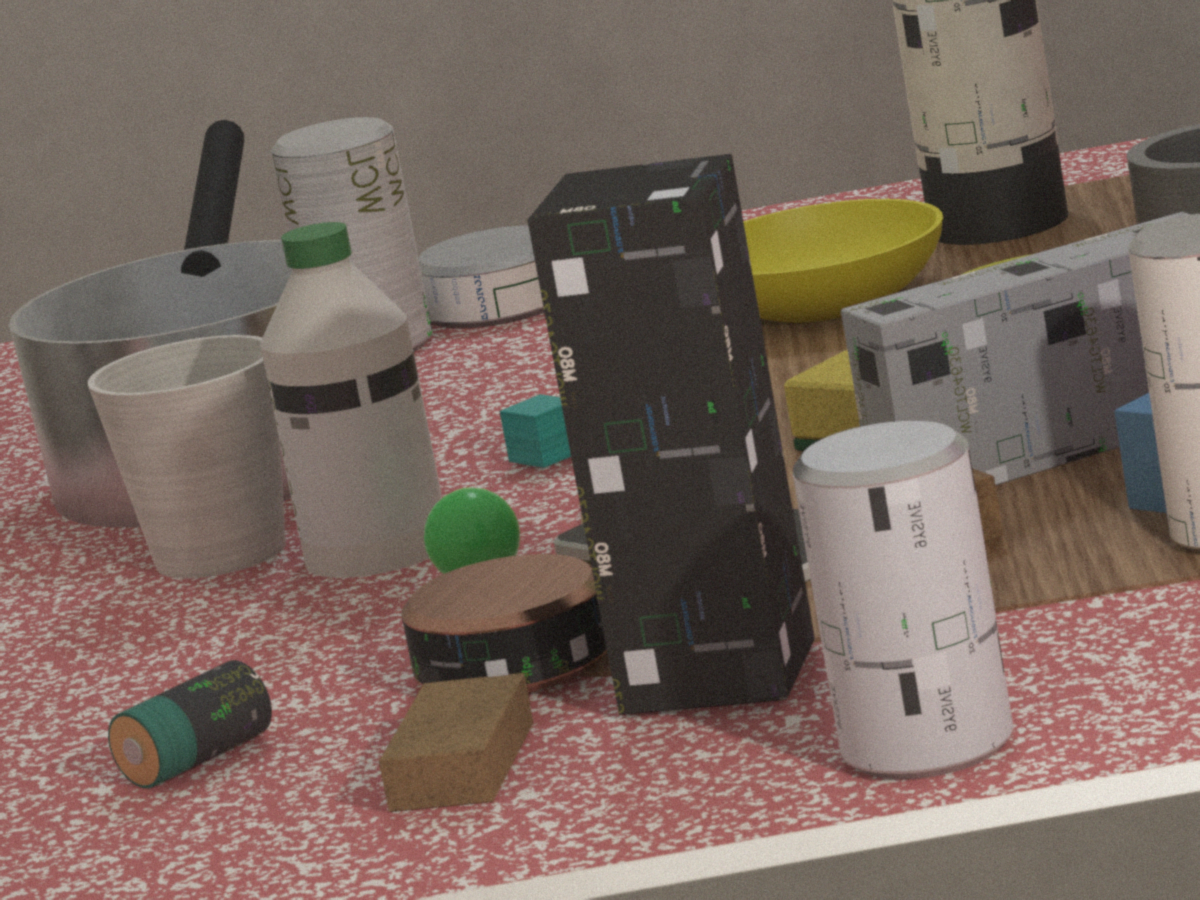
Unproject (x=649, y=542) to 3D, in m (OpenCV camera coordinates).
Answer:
(0.019, 0.036, 1.767)

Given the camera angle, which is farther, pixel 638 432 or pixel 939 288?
pixel 939 288

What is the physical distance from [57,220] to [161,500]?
268.4 cm

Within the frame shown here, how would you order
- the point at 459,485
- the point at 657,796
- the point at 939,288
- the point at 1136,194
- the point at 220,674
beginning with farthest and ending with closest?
1. the point at 1136,194
2. the point at 459,485
3. the point at 939,288
4. the point at 220,674
5. the point at 657,796

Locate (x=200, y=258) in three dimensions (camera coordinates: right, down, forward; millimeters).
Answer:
(-204, -98, 2296)

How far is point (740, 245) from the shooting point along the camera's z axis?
1778mm

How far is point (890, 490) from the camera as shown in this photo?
1.640 m

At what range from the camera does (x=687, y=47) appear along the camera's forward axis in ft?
15.622

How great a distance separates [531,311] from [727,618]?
67.2 cm

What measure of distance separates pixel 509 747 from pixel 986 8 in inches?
28.81

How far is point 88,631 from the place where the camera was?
2.030 m

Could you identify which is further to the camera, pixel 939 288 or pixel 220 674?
pixel 939 288

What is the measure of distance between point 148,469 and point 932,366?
0.368 m

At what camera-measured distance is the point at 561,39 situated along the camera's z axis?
4739 millimetres

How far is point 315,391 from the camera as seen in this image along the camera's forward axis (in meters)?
2.013

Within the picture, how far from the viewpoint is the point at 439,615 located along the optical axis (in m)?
1.843

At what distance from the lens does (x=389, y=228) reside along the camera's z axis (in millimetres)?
2375
